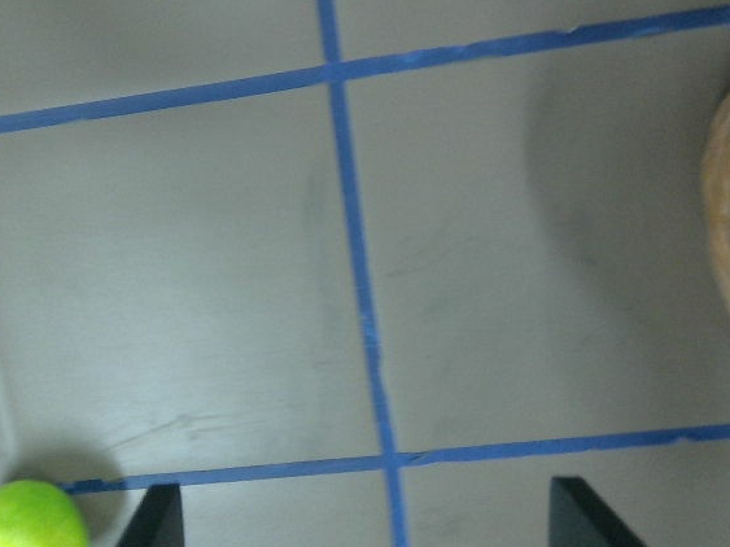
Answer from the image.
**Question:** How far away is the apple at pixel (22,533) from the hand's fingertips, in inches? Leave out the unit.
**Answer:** 11.2

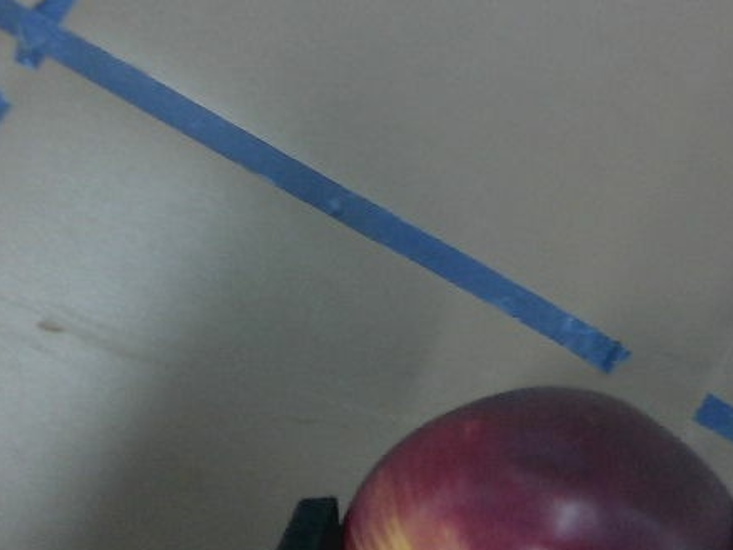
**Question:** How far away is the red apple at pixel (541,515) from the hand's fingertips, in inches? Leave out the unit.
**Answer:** 1.0

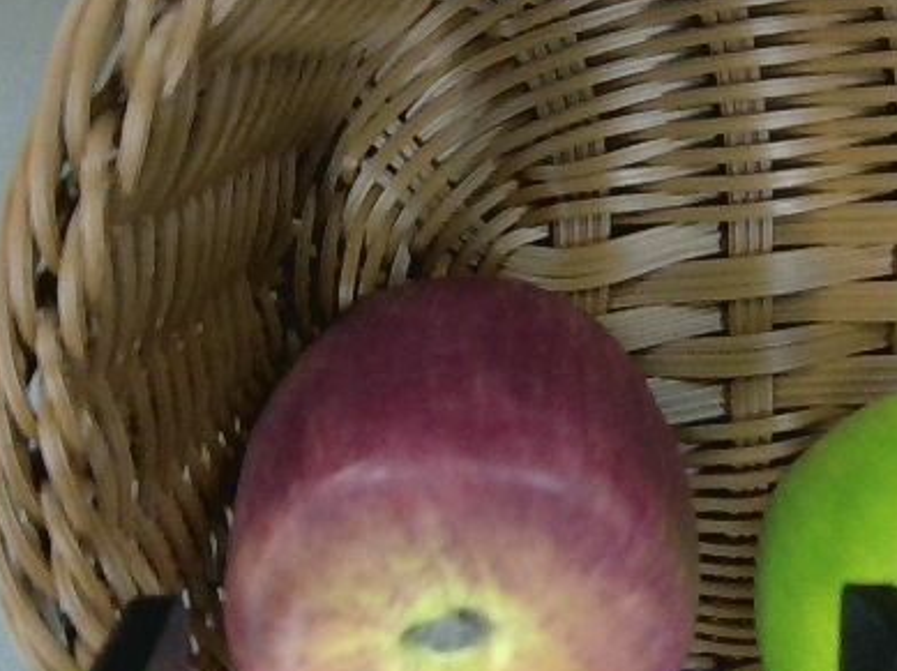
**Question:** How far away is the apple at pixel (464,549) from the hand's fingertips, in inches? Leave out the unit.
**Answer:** 0.6

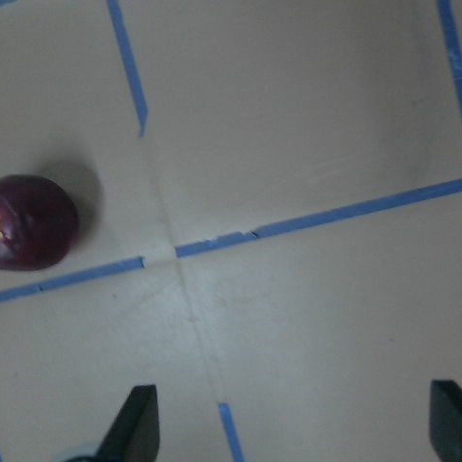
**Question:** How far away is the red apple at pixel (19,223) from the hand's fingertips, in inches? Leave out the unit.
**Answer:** 9.8

